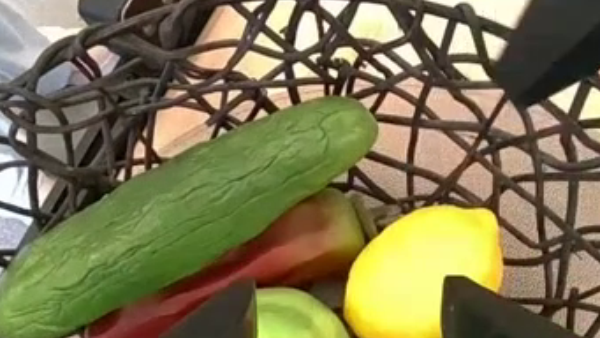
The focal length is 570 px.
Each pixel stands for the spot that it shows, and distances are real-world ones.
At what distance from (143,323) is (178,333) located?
6.20 inches

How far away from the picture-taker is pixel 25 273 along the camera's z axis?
0.678 feet

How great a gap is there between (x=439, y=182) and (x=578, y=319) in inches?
3.29

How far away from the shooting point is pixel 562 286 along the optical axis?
0.24 meters

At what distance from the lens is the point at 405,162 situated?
0.879ft

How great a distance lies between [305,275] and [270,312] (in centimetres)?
3.4

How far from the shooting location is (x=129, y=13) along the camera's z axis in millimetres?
269

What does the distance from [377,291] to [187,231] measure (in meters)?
0.07

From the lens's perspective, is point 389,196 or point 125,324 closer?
point 125,324

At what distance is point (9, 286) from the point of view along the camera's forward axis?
20.6cm

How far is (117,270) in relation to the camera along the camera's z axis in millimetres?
205

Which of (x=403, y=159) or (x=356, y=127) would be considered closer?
(x=356, y=127)

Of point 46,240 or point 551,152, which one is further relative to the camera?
point 551,152

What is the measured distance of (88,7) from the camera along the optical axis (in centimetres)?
26.9

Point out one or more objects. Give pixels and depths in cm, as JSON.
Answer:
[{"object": "lemon", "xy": [421, 275], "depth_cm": 19.7}, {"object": "cucumber", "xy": [176, 219], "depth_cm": 20.6}]

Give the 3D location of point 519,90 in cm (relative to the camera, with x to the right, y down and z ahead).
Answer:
(3.5, -1.2, 9.2)

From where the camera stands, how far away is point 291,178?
20.5cm

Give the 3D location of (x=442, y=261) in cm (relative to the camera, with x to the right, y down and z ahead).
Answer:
(5.0, 3.2, 19.7)
